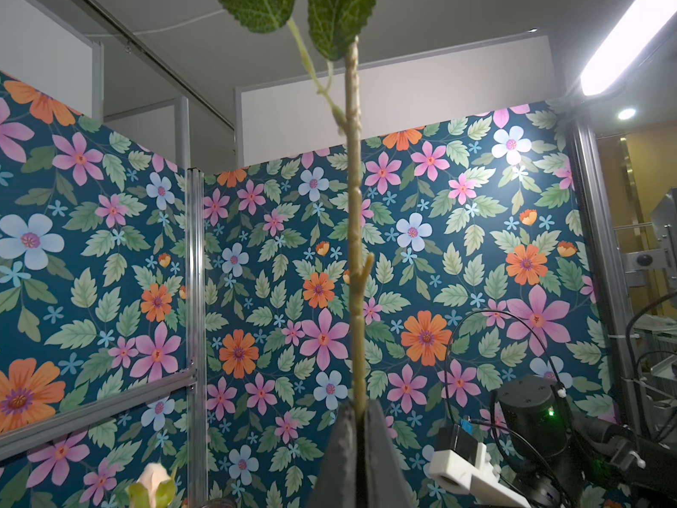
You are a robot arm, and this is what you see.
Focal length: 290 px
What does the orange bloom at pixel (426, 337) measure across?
0.104m
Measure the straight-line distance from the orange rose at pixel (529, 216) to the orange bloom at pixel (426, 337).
0.358m
